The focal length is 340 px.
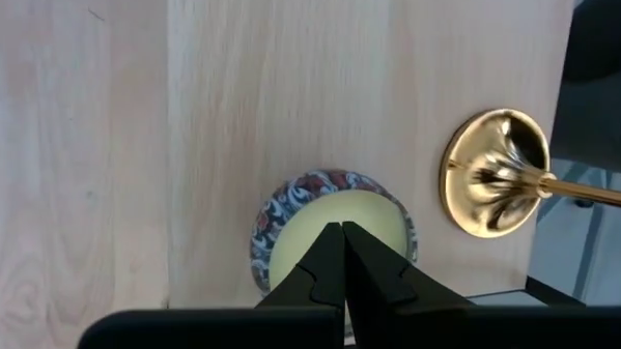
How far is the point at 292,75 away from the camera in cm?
13.5

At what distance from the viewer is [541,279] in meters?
1.582

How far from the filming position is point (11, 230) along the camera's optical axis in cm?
23.7

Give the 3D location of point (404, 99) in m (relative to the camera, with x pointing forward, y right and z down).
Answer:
(0.154, 0.043, -0.034)

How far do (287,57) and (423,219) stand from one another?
10.1 centimetres

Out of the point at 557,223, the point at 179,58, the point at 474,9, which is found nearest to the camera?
the point at 179,58

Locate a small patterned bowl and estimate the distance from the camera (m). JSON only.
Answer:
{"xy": [328, 205], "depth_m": 0.114}

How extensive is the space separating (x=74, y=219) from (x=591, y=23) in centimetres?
93.5

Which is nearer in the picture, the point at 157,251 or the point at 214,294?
the point at 214,294

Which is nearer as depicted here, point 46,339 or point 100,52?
point 100,52

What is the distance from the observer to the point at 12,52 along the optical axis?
0.721 feet

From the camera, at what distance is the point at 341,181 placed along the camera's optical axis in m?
0.118

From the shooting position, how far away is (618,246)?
1690 millimetres

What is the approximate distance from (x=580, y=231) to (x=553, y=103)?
1.850 metres

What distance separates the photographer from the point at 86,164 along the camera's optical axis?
0.244 meters

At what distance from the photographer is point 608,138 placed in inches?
24.17

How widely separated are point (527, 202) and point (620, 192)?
0.160ft

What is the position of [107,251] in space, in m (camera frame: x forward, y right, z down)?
(0.259, -0.160, 0.060)
